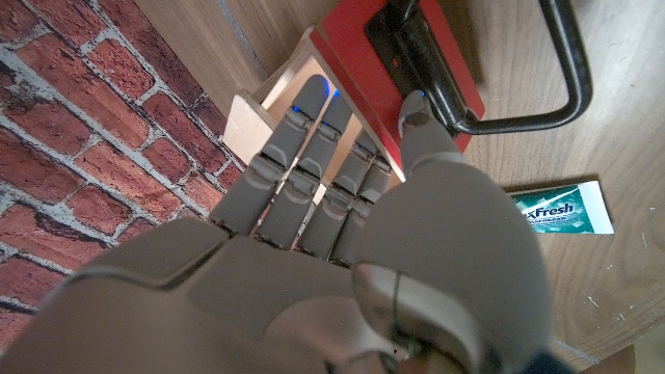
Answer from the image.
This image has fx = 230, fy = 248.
Estimate how far from the lens point 247,70 is.
[A] 0.358 m [B] 0.181 m
A
How far is point 340,41 from where the picture was taken?
[A] 0.062 m [B] 0.106 m
B
How far away does point 386,130 sit from the point where this was shot?
[A] 0.078 m [B] 0.115 m
B
